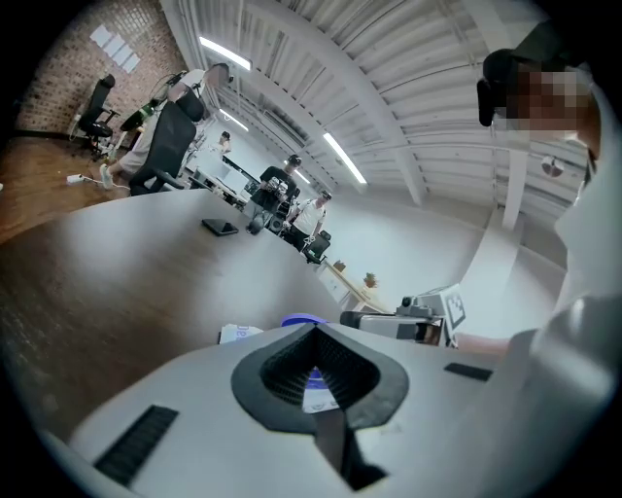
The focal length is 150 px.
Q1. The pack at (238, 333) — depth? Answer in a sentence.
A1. Along the camera's viewing axis, the pack at (238, 333) is 16.6 centimeters out.

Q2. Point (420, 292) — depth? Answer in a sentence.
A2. Along the camera's viewing axis, point (420, 292) is 195.4 centimeters out.

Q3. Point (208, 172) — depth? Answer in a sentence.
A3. Along the camera's viewing axis, point (208, 172) is 160.9 centimeters out.

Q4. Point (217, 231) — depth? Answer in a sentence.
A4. Along the camera's viewing axis, point (217, 231) is 39.7 centimeters out.

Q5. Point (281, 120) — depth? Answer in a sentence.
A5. Along the camera's viewing axis, point (281, 120) is 301.7 centimeters out.

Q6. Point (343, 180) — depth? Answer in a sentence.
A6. Along the camera's viewing axis, point (343, 180) is 441.1 centimeters out.

